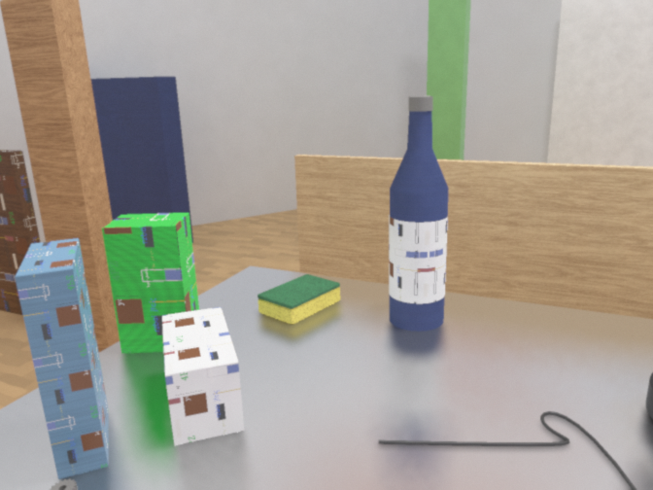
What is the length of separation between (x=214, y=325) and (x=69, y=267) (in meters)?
0.184

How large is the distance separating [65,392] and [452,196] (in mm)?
752

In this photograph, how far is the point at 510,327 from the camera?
0.713m

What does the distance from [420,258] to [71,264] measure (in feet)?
1.340

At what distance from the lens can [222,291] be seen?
0.871 meters

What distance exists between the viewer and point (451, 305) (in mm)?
786

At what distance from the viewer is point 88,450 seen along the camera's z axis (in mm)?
466

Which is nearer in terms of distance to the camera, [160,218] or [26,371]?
[160,218]

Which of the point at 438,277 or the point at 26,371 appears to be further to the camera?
the point at 26,371

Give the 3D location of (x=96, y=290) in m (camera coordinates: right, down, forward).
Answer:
(-0.792, 0.155, 1.859)

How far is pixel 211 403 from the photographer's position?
0.501 meters

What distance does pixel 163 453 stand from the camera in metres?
0.492

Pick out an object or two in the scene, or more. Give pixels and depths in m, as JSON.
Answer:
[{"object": "sponge", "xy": [298, 298], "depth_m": 0.754}, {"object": "bottle", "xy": [418, 228], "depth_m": 0.669}, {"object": "box", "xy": [201, 375], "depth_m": 0.490}]

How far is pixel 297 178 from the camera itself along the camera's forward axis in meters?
1.136

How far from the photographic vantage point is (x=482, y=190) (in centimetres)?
97.9

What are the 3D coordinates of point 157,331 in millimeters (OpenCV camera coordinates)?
(-209, 107, 669)

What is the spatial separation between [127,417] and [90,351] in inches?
4.50
